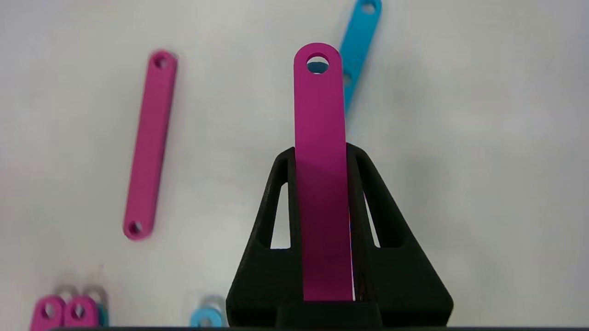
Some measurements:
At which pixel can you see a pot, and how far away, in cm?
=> I don't see a pot.
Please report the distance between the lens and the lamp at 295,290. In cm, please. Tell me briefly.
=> The camera can't see the lamp from here.
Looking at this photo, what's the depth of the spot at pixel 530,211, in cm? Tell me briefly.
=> Approximately 18.0 cm.
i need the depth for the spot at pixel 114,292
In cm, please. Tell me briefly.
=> The spot at pixel 114,292 sits about 19.7 cm away.
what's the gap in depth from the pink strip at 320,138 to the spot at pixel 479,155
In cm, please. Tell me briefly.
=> 6.7 cm farther.
